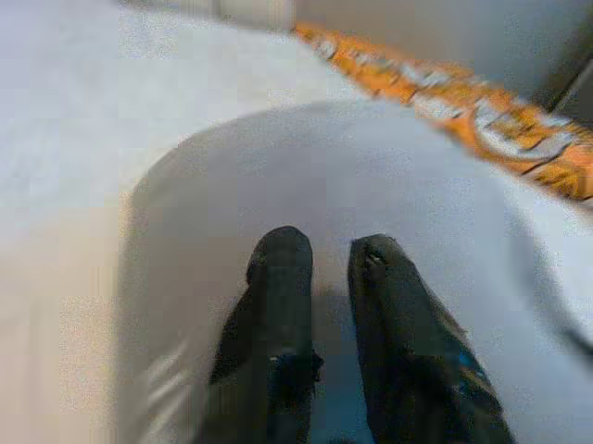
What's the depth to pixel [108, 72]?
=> Somewhere near 18.7 inches.
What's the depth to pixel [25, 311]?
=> Somewhere near 8.4 inches.
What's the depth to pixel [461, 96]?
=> Somewhere near 34.0 inches.
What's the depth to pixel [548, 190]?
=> Somewhere near 24.8 inches.
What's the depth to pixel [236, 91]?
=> Somewhere near 21.6 inches.
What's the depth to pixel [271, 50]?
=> Somewhere near 30.6 inches.
